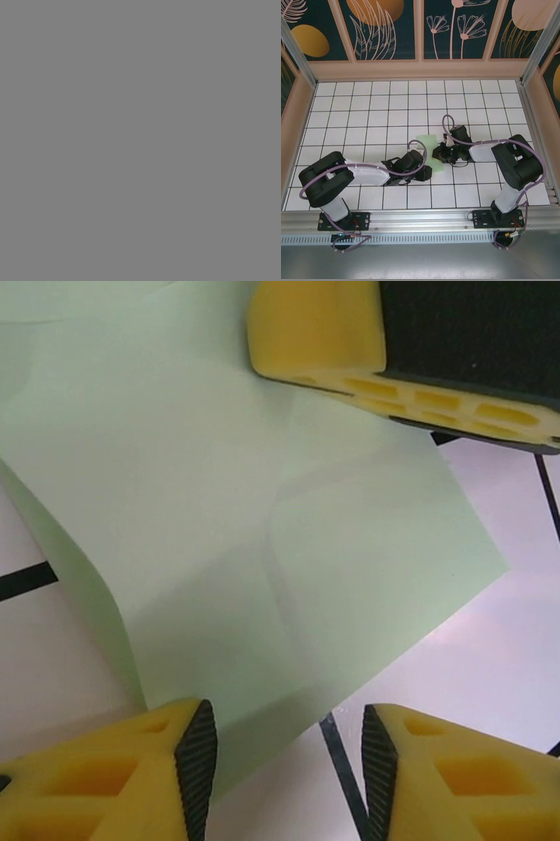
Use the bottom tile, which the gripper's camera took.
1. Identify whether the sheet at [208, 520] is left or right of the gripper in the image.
left
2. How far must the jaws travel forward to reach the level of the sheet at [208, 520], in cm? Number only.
2.3
